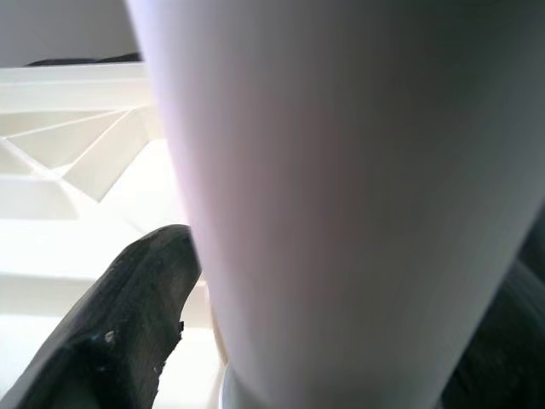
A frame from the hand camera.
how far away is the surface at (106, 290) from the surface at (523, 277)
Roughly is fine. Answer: Around 8 centimeters, point to point.
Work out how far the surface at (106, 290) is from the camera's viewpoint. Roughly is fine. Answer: About 6 centimeters.
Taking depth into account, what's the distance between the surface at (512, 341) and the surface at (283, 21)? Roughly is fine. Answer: ~6 centimeters
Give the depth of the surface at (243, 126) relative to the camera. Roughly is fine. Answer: The surface at (243, 126) sits about 5 centimeters away.
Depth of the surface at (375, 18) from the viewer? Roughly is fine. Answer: 4 centimeters from the camera.
